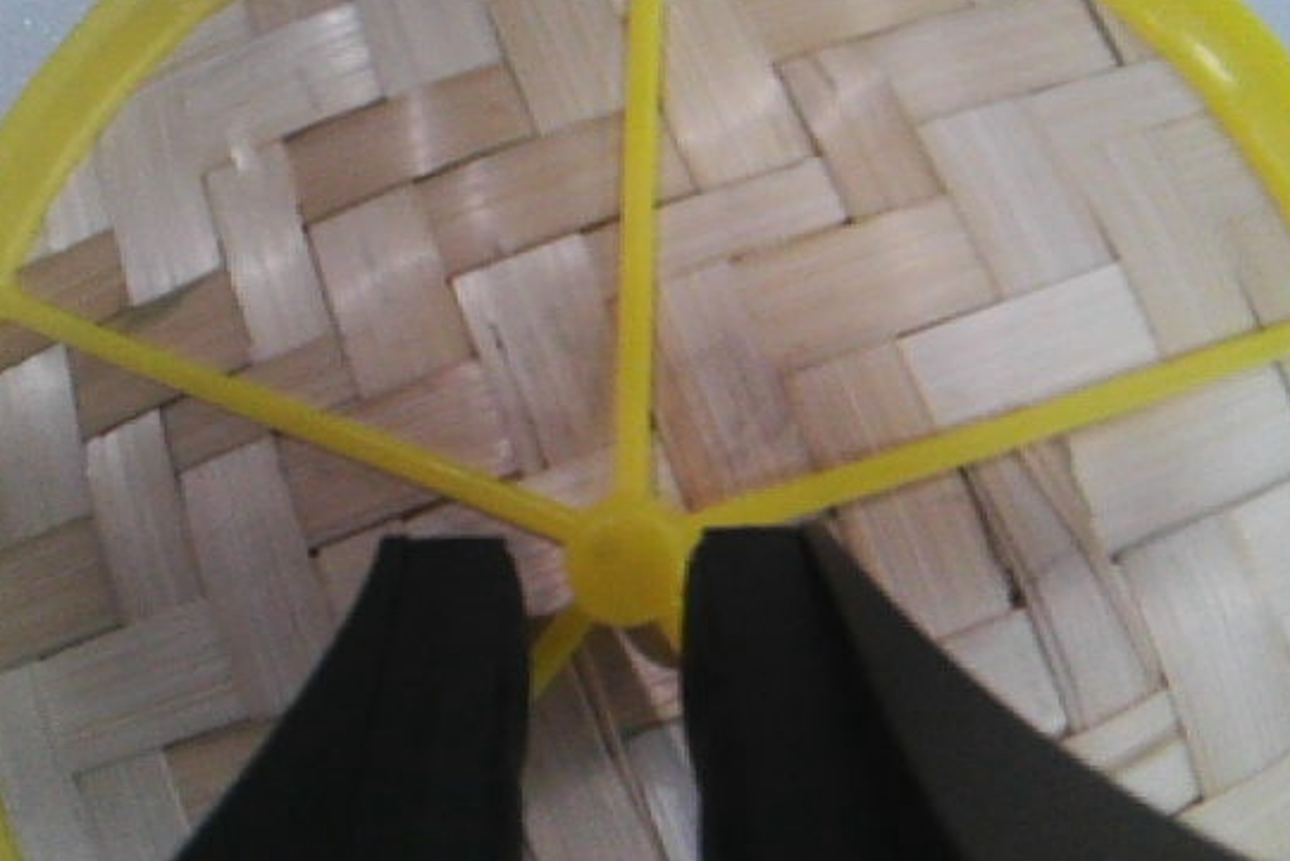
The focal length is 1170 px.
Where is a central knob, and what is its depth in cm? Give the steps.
Position in the image: (628, 561)
Opposite edges: (622, 508), (638, 624)
Size in the image = sqrt((638 - 622)^2 + (624 - 508)^2) = 117 px
Physical size ≈ 1.4 cm
Distance from the camera = focal length * physical size / size in the image = 1170 * 1.4 / 117 = 14.0 cm
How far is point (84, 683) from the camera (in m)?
0.158
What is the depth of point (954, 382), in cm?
14.6
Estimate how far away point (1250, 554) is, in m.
0.150
